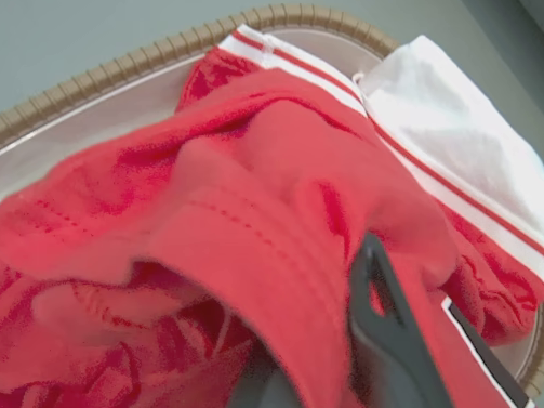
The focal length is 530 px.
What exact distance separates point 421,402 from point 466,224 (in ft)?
0.66

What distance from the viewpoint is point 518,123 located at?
1.530 ft

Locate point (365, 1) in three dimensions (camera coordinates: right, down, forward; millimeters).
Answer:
(85, -182, 473)

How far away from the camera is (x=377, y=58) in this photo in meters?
0.28

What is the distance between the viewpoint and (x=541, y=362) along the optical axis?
237 mm

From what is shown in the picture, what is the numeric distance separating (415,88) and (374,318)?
206mm

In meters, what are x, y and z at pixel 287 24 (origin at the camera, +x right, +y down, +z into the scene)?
(0.009, -0.092, 0.273)

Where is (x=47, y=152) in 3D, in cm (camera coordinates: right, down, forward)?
(-10.1, -2.3, 24.9)

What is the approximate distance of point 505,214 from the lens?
9.97 inches

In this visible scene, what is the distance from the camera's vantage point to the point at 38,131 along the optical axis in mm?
242

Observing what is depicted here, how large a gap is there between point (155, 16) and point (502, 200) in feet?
1.01

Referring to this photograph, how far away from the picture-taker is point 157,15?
0.43 m

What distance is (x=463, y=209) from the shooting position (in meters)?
0.26

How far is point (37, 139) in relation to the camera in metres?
0.24

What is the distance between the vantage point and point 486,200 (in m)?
0.26
